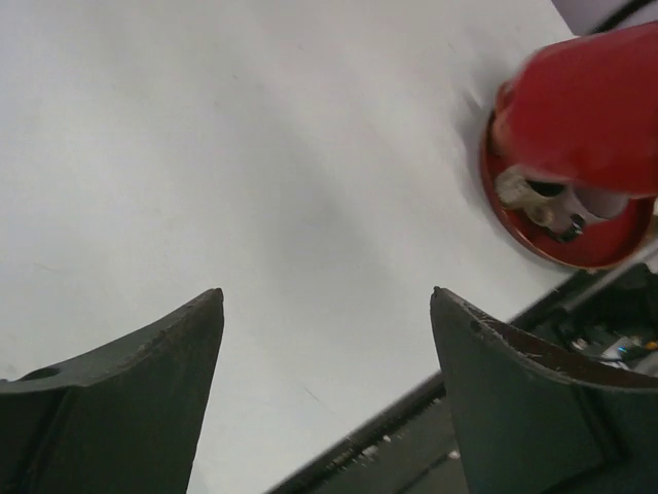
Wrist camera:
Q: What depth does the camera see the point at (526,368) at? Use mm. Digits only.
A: 76
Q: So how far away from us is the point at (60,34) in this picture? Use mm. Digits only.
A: 475
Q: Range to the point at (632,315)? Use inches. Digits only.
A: 20.5
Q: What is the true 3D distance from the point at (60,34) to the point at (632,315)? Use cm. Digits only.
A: 79.7
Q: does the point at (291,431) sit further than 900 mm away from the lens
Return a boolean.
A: false
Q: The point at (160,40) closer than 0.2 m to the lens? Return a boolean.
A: false
